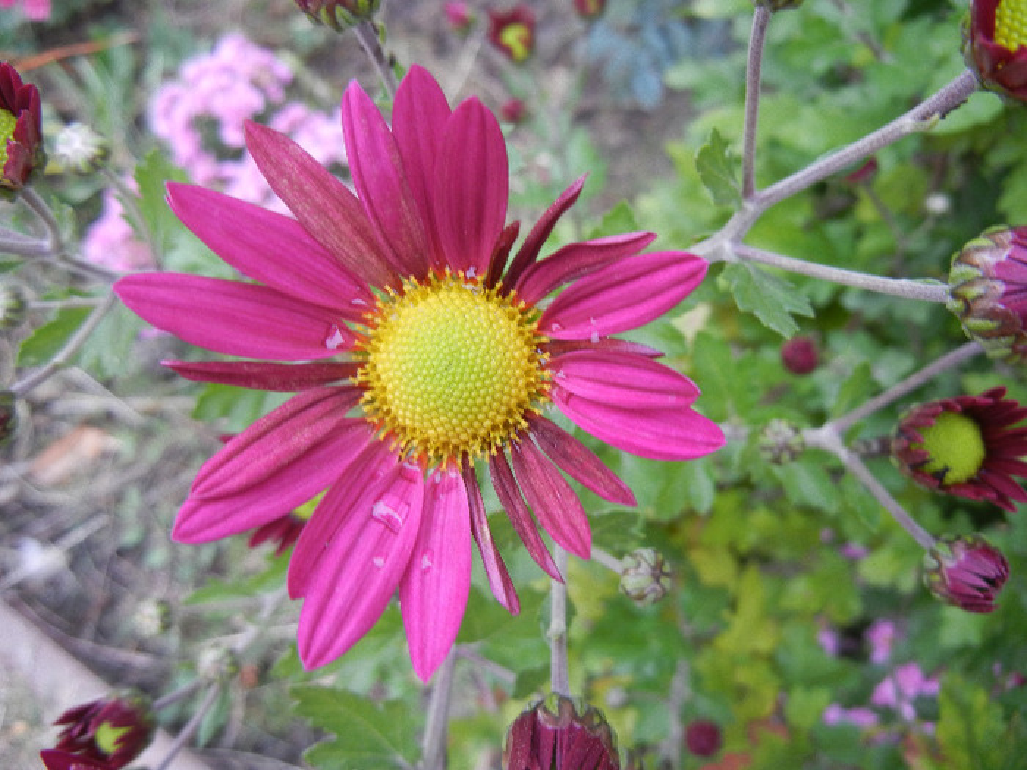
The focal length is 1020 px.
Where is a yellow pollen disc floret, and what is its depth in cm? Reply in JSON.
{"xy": [451, 368], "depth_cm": 10.6}
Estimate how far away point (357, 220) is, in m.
0.101
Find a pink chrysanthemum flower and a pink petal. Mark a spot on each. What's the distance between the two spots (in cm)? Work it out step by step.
Pink chrysanthemum flower: pixel (415, 365), depth: about 10.7 cm
Pink petal: pixel (232, 317), depth: about 9.9 cm
Offset across the image: about 1.8 cm
Depth offset = 10.7 - 9.9 = 0.8 cm
Total distance = sqrt(offset across the image^2 + depth offset^2) = sqrt(1.8^2 + 0.8^2) = 2.0 cm
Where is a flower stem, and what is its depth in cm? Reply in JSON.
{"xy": [875, 141], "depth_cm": 9.9}
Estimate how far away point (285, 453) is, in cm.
10.2
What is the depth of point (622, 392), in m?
0.096
